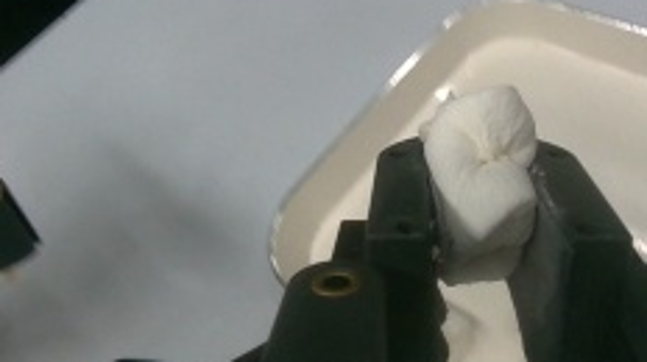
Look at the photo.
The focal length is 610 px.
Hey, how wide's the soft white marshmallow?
1.4 cm
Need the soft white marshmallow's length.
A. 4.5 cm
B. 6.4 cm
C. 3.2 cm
C
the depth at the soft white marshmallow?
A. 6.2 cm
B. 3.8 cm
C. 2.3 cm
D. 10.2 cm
D
